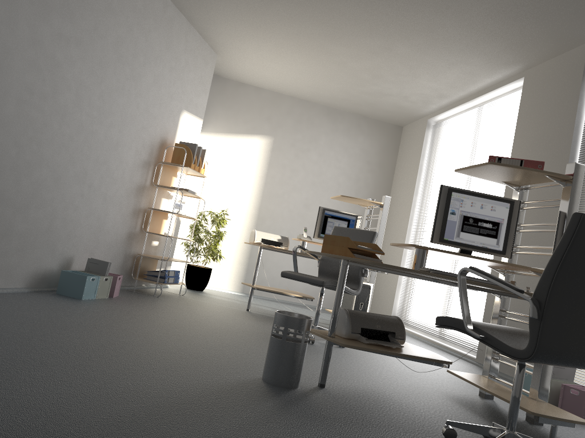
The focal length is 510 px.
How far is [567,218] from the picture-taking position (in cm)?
301

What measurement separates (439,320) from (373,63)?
4021 millimetres

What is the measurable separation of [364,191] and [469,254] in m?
4.47

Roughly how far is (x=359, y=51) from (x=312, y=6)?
36.9 inches

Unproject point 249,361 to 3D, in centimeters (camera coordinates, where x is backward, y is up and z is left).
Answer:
(-308, -87, 26)

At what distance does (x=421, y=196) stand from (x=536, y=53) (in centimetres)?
265

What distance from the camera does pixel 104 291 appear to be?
4.37 meters

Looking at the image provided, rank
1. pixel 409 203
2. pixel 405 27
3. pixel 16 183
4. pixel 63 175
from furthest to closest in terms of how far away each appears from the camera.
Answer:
1. pixel 409 203
2. pixel 405 27
3. pixel 63 175
4. pixel 16 183

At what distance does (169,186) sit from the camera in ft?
18.7

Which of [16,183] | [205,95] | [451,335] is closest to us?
[16,183]

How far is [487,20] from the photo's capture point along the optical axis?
435 centimetres

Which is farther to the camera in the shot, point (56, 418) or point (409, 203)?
point (409, 203)

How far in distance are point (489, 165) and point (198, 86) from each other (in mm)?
4009

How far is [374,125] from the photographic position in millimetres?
7760

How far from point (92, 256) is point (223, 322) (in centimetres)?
140

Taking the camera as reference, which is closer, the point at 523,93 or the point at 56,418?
the point at 56,418

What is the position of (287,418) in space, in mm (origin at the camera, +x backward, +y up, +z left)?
(-2134, -844, 23)

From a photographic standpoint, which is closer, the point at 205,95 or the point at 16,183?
the point at 16,183

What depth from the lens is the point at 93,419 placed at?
1.72 meters

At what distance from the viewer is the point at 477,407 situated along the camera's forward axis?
3.08m

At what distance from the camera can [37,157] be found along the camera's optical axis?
3.81 m

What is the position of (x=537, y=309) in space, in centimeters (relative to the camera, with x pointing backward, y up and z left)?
(-192, -34, -93)

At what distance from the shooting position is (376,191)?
25.4 ft
